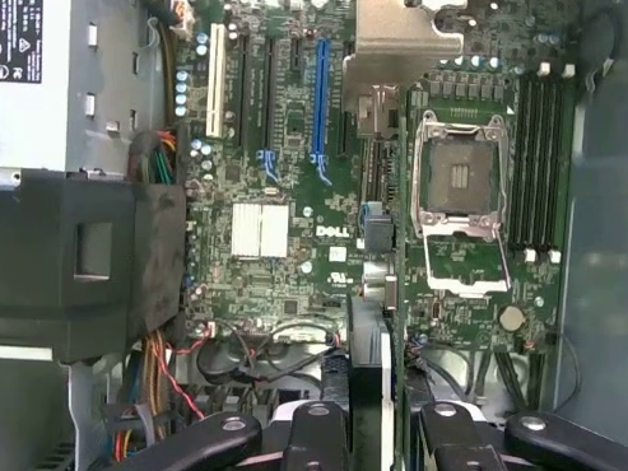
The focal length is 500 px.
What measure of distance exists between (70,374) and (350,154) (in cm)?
24.3

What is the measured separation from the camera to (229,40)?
0.39 metres

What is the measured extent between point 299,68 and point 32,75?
0.19 m

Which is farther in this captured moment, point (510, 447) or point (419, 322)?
point (419, 322)

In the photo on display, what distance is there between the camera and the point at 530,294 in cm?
40.4

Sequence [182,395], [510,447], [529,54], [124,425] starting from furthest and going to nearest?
[529,54] → [182,395] → [124,425] → [510,447]

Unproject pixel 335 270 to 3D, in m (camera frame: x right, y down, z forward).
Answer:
(0.018, 0.028, 0.408)

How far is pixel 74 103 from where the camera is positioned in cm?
26.8

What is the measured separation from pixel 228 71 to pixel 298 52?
57 mm

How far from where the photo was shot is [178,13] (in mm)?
367

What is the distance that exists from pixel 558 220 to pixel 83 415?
0.36 metres

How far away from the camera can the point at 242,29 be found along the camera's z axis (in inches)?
15.52

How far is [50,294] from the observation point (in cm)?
26.7

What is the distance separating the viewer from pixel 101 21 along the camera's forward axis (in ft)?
0.95

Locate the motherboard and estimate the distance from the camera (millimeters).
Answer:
(274,227), 399 millimeters

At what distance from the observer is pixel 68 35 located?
10.14 inches

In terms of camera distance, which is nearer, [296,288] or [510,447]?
[510,447]

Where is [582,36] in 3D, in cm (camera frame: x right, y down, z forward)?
(21.4, -15.9, 37.7)
